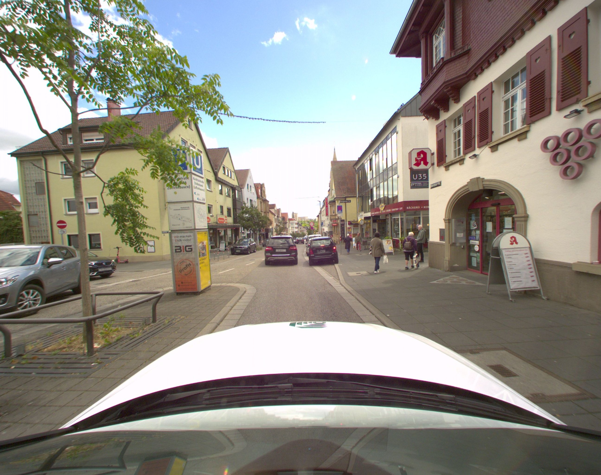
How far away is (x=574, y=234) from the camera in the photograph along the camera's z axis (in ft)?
13.8

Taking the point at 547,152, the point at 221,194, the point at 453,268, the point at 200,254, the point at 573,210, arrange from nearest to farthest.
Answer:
1. the point at 573,210
2. the point at 547,152
3. the point at 200,254
4. the point at 453,268
5. the point at 221,194

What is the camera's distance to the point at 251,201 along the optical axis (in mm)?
44892

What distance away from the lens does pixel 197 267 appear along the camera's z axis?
618cm

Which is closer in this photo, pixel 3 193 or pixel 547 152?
pixel 547 152

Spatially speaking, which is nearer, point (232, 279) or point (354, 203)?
point (232, 279)

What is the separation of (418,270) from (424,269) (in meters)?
0.23

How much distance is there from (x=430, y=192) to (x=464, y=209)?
1647 mm

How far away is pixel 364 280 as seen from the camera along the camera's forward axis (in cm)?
750

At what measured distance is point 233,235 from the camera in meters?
32.9

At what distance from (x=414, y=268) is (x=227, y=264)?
35.2ft

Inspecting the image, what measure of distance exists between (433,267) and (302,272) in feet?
17.4

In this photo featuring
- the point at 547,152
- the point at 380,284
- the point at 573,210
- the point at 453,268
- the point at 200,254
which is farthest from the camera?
the point at 453,268

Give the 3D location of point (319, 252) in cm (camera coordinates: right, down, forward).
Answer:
(81, 88, 1238)

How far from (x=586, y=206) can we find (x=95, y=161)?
26.2ft

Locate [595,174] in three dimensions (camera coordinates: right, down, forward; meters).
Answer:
(5.00, -1.05, 3.86)

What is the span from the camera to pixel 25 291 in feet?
15.8

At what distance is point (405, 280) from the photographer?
7.11 m

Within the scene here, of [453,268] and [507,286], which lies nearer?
[507,286]

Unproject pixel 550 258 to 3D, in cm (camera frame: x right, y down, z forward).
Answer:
(507, 45, 463)

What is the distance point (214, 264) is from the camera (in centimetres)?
1548

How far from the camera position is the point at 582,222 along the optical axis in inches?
161

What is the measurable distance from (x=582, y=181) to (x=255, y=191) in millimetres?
46633
